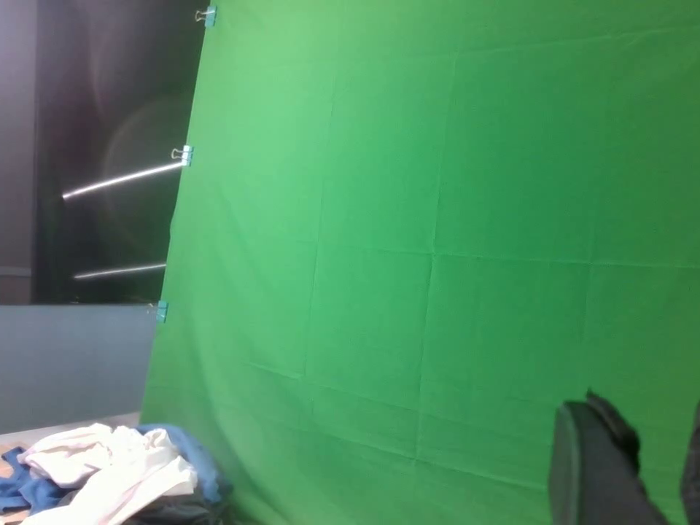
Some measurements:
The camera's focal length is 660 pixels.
Where along the depth axis is the spot at (184, 92), counting from the camera in mm? Digits only.
Answer: 1151
what is distance of the spot at (65, 319) to the camera
[mm] Digits only.
Answer: 1328
Which lies at the greater depth: the spot at (350, 397) or the spot at (265, 75)?
Answer: spot at (265, 75)
In terms of depth, which comes first from the camera: the spot at (466, 96) or the spot at (68, 30)?
Answer: spot at (466, 96)
In this picture, how far from the camera is the spot at (317, 249) in mm? Digits only.
Answer: 896
How far is it from the spot at (350, 397) over to the spot at (68, 30) in mm? Digits only.
Answer: 811
Could you work out the distance between the spot at (317, 249) and the spot at (184, 92) in mm? Digits only.
Answer: 438
